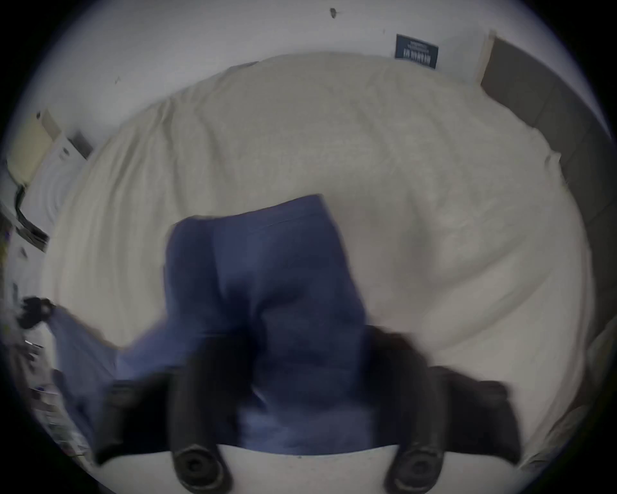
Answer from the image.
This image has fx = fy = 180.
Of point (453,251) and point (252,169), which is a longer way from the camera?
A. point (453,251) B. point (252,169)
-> B
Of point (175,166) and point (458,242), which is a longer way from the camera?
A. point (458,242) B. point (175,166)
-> B
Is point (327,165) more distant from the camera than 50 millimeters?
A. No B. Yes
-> B
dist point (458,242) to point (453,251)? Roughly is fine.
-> 9 millimeters
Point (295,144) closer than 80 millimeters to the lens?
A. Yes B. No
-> B
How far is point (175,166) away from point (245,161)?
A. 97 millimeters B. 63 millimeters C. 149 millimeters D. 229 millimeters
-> A
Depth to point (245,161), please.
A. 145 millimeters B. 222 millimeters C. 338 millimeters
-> A
